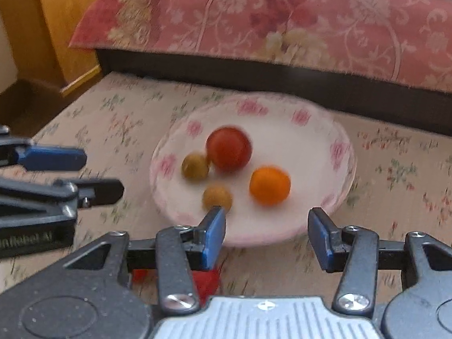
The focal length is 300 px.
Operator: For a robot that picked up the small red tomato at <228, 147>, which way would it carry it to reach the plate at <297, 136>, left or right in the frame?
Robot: Right
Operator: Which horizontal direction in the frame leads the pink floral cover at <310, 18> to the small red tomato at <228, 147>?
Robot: Left
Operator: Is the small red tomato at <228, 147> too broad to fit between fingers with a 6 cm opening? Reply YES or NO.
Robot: NO
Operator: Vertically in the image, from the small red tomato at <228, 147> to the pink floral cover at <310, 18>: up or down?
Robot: Up
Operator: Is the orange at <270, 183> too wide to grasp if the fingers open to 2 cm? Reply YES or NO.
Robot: YES
